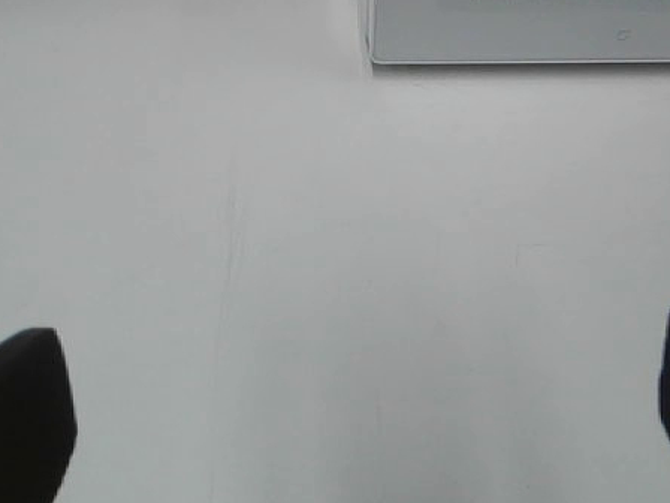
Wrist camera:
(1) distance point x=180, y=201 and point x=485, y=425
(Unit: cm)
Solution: around 22.3 centimetres
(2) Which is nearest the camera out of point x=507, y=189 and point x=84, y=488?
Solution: point x=84, y=488
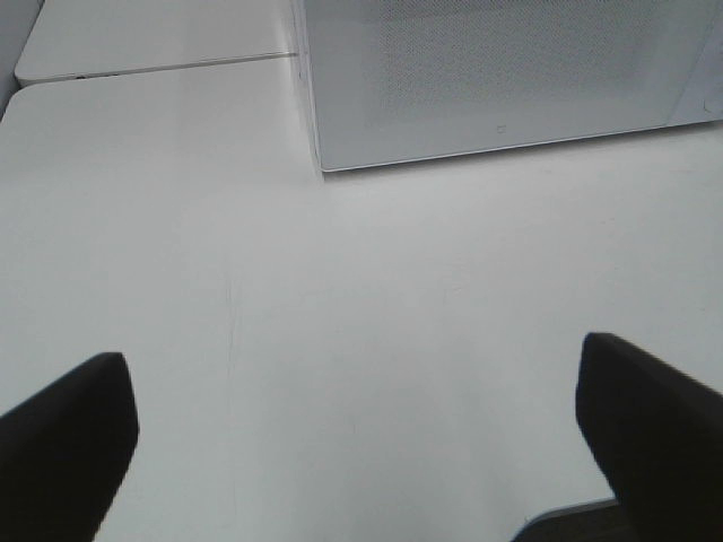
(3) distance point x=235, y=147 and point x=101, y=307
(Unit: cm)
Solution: around 21.7 centimetres
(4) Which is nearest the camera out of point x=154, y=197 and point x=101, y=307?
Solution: point x=101, y=307
